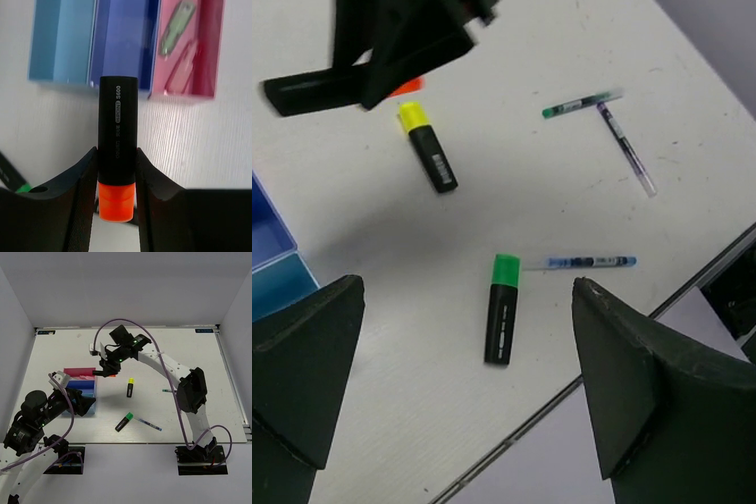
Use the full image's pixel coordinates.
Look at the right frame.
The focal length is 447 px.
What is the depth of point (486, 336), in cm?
41.5
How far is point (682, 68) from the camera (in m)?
0.688
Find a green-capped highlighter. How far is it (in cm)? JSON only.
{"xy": [501, 309], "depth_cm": 41.9}
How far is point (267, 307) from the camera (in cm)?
37.1
